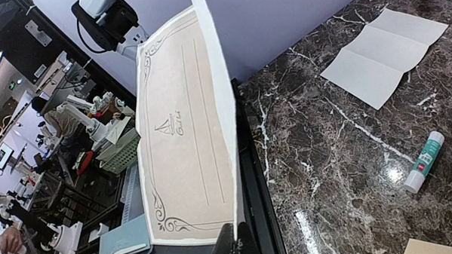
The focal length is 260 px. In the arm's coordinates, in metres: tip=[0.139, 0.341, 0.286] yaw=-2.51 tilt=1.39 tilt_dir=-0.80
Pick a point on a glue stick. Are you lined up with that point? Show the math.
Glue stick: pixel (418, 174)
Going straight down, the gripper lands: below the picture
Gap right in the picture ≈ 0.106 m
Gap up in the picture ≈ 0.112 m
Picture right, in the arm's axes = (cos(yaw), sin(yaw)) = (cos(-2.51), sin(-2.51)) = (-0.807, -0.590)
Picture up, in the arm's axes = (-sin(yaw), cos(yaw)) = (0.590, -0.807)
Move = gap right * picture right + gap up * picture up = 0.106 * (-0.807, -0.590) + 0.112 * (0.590, -0.807) = (-0.019, -0.153) m
Target = tip + move = (0.139, 0.341) + (-0.019, -0.153) = (0.120, 0.188) m
Distance to move = sqrt((-0.019)^2 + (-0.153)^2) = 0.154 m
Lined up (within 0.02 m)? 0.154 >= 0.02, so no
